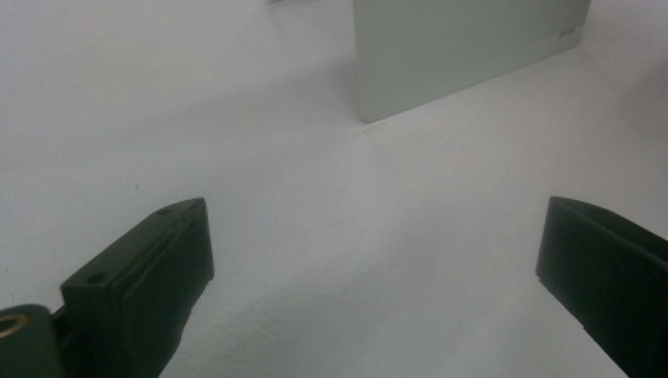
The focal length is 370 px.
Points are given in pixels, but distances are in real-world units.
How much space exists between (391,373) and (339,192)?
0.078 metres

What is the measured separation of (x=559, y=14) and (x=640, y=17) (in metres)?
0.158

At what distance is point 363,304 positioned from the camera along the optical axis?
13.7 cm

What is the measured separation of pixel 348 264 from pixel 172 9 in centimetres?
21.6

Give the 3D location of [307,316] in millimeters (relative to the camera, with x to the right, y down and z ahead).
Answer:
(-9, 46, 132)

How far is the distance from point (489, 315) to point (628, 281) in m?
0.082

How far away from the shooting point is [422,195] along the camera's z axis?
173 mm

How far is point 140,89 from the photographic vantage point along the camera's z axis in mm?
193

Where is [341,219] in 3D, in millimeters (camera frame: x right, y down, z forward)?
(3, 13, 159)

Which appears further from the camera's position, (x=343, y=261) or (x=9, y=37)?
(x=9, y=37)

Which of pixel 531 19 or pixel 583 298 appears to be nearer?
pixel 583 298

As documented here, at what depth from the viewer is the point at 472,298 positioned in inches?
5.67

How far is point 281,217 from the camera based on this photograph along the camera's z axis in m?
0.156

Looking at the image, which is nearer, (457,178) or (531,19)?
(457,178)

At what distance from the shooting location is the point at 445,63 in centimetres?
21.0

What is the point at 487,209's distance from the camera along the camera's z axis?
6.80 inches

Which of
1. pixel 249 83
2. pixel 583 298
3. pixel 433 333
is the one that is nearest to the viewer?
pixel 583 298

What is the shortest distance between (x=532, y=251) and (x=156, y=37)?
0.789ft

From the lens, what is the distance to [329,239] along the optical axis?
15.2cm

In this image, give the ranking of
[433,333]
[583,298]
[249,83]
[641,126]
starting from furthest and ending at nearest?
[641,126], [249,83], [433,333], [583,298]

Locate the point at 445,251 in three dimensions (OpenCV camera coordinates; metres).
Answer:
(0.048, 0.027, 0.156)

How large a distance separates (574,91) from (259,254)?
0.237 metres

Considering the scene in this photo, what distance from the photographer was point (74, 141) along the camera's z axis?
167mm
